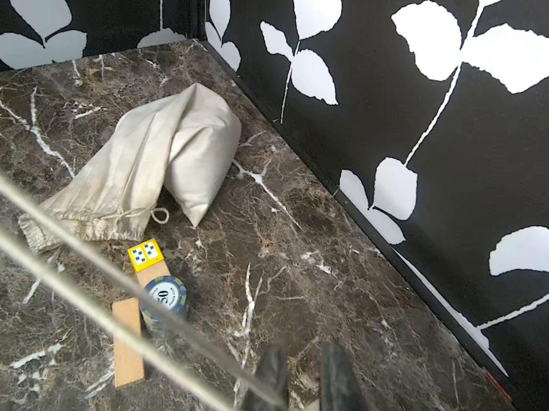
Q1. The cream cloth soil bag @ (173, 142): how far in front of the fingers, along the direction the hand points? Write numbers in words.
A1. twenty-nine centimetres

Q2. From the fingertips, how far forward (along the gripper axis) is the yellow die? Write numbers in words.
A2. twenty-two centimetres

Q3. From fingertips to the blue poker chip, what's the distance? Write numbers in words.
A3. twenty-five centimetres

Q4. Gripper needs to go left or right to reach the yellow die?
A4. left

